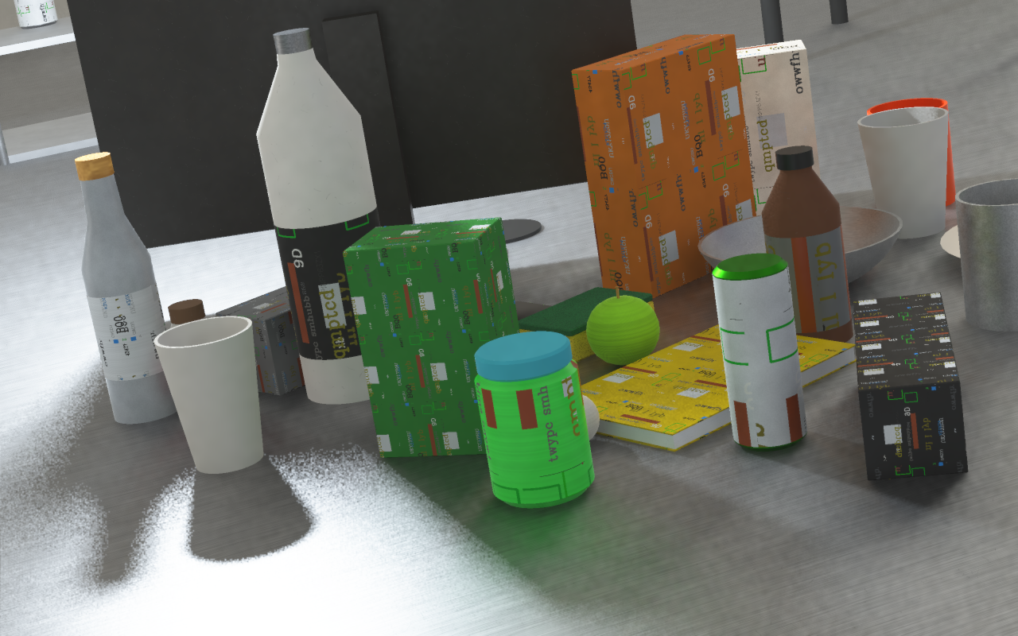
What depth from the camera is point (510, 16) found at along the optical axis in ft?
6.146

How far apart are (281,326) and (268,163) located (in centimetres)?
15.9

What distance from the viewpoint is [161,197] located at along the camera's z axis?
6.315 ft

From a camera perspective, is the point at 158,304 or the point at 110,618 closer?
the point at 110,618

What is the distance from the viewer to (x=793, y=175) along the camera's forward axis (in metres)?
1.509

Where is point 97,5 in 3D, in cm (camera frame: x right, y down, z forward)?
(-41.1, -31.2, 187.0)

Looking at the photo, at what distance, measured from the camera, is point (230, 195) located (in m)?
1.924

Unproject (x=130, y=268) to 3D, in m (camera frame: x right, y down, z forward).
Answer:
(-0.321, -0.042, 1.588)

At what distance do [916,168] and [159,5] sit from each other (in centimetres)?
76.0

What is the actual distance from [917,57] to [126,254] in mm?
1494

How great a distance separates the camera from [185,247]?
89.01 inches

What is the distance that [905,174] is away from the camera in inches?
70.09

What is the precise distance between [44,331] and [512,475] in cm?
85.0

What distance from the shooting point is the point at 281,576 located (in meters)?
1.251

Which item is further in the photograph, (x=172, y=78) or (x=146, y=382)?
(x=172, y=78)

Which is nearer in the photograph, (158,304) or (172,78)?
(158,304)

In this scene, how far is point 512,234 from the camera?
6.727 feet

